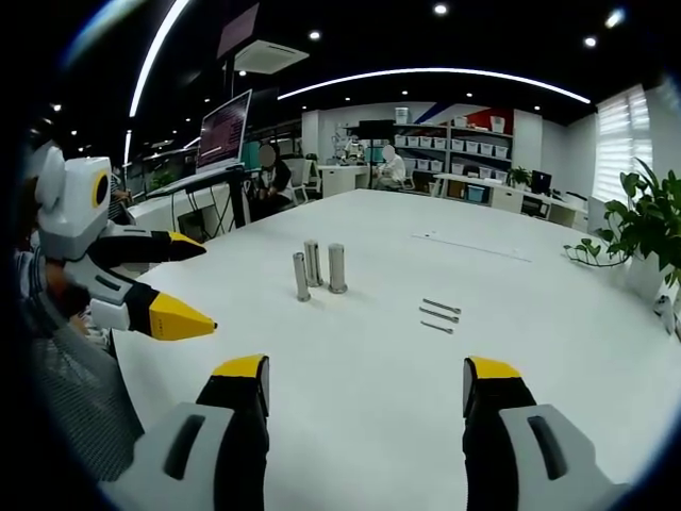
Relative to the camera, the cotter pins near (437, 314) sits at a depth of 257 millimeters.
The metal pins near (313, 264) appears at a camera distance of 305 millimeters.
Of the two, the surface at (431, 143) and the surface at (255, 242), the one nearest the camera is the surface at (255, 242).
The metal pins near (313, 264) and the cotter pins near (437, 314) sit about 176 millimeters from each other.
